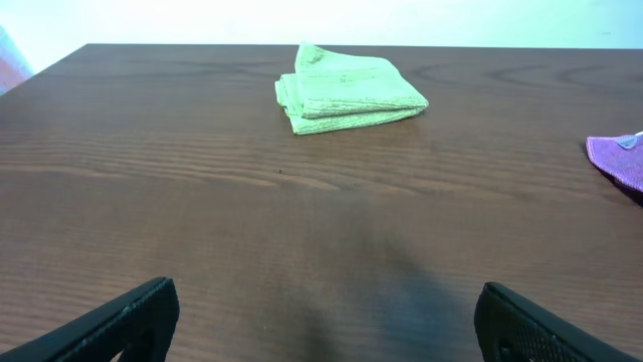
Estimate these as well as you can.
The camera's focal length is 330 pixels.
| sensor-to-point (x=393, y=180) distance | 318 millimeters |
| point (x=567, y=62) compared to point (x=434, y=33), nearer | Point (x=567, y=62) |
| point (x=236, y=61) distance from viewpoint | 528 millimeters |
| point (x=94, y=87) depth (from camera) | 484 millimeters |
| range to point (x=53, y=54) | 659 millimeters |
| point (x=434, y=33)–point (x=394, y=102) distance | 283 millimeters |
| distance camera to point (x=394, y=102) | 367 millimeters |
